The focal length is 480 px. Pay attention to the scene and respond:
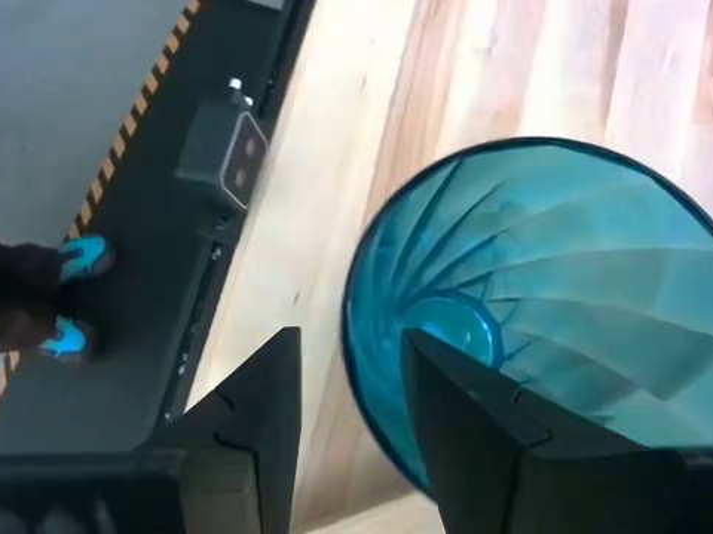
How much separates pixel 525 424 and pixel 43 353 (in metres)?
1.205

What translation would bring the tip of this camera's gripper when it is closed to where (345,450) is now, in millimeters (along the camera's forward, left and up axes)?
(145, 8, -78)

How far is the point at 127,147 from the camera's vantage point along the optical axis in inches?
46.16

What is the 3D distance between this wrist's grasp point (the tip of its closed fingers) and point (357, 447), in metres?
0.164

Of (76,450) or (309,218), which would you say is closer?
(309,218)

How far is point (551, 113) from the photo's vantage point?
0.290 m

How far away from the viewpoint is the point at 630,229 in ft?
0.439

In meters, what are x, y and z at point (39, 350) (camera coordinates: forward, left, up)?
(1.007, 0.698, -0.185)

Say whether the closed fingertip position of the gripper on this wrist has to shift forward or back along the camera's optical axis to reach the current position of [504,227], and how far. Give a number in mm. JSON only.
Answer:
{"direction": "forward", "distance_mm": 43}

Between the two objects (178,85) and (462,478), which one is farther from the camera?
(178,85)

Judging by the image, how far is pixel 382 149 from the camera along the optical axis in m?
0.289

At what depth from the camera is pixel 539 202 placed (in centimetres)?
14.3

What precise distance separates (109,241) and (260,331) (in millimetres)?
992

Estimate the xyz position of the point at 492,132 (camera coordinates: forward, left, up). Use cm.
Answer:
(28.9, -7.8, 7.8)

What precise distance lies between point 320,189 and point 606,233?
175 mm

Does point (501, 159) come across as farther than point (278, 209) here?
No

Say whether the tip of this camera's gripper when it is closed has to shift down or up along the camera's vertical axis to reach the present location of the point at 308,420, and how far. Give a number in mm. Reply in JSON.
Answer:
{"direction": "down", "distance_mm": 64}

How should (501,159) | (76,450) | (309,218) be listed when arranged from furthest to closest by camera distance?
(76,450)
(309,218)
(501,159)

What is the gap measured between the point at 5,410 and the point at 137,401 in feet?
1.052

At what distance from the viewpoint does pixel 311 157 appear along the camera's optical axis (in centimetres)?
28.9

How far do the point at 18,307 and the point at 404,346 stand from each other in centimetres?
104.4

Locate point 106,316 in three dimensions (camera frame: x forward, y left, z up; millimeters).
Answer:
(1083, 583, -116)

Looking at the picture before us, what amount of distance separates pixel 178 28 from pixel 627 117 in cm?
126.2

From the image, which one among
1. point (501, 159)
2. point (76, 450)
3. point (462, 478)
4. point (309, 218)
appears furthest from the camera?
point (76, 450)

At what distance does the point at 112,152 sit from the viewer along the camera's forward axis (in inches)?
46.23

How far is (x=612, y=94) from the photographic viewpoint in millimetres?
292

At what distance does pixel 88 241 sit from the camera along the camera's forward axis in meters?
1.068
